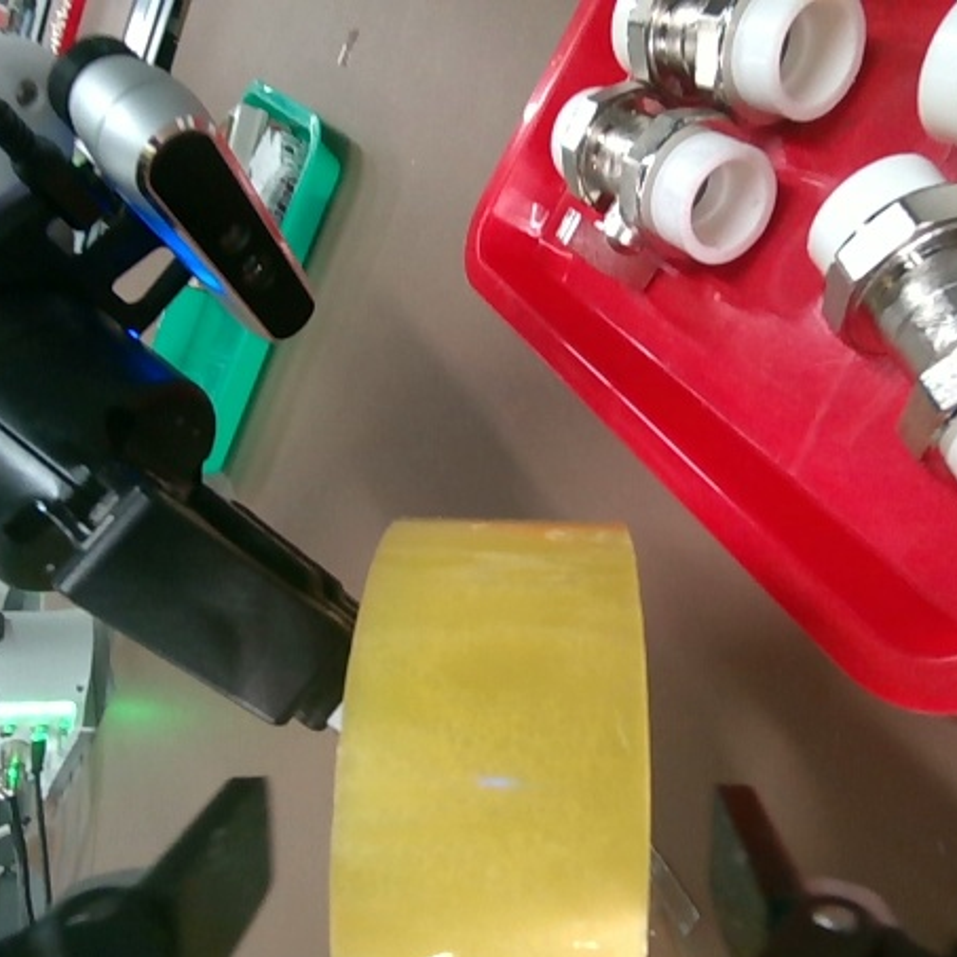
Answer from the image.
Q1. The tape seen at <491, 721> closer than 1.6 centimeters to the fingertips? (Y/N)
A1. N

